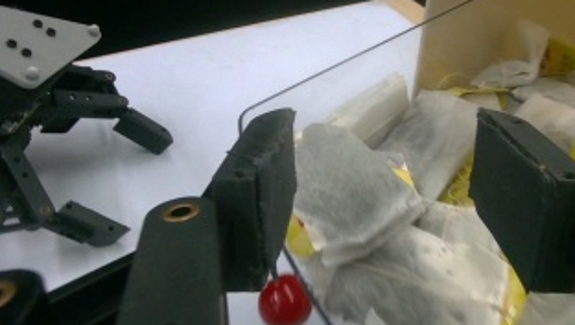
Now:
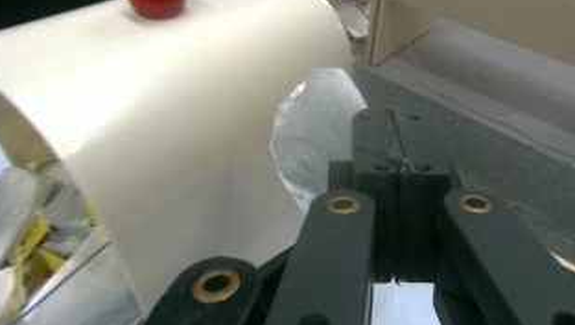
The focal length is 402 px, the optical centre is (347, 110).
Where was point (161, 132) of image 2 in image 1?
out of view
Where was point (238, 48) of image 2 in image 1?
out of view
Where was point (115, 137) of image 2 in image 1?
out of view
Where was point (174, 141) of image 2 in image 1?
out of view
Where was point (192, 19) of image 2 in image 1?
out of view
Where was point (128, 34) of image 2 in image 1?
out of view
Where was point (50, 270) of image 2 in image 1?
hidden
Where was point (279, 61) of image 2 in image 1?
out of view
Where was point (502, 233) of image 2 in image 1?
on the gripper
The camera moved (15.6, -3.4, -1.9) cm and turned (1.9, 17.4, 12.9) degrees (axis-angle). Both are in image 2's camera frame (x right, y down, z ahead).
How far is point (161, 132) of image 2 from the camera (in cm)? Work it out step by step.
Match in image 1: out of view, so can't triangulate
Estimated depth ≈ 15.1 cm
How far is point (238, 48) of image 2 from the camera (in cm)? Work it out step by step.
Match in image 1: out of view, so can't triangulate
Estimated depth ≈ 18.3 cm
